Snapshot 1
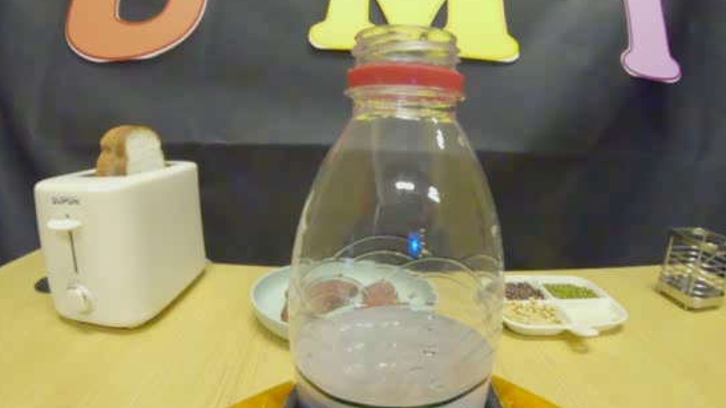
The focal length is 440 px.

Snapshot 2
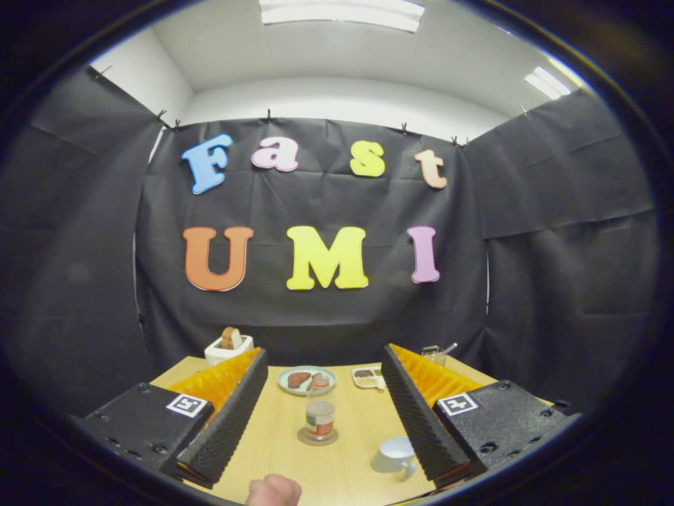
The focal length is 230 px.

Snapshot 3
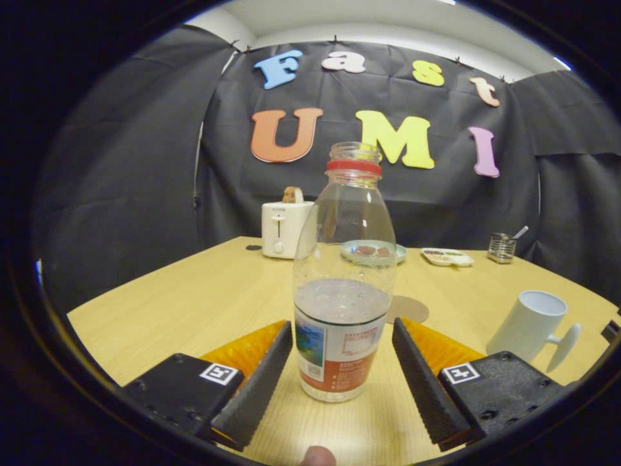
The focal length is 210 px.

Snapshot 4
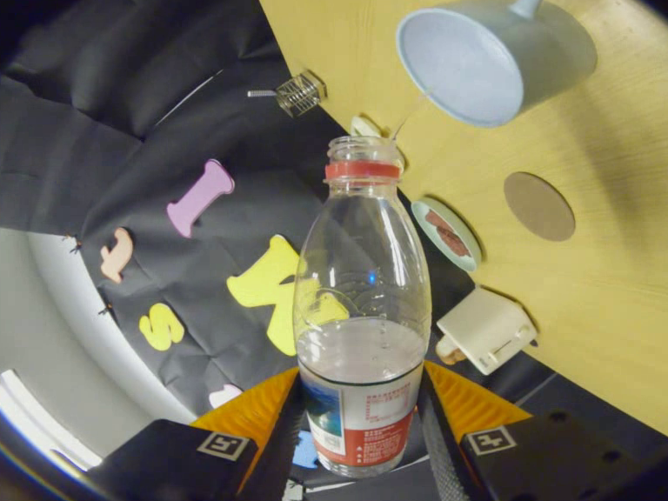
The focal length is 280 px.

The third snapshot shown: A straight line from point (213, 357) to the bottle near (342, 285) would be 8.6 cm long.
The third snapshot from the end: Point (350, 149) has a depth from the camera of 110.3 cm.
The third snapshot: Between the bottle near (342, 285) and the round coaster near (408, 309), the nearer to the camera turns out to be the bottle.
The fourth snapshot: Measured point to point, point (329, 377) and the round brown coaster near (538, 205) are 27.8 cm apart.
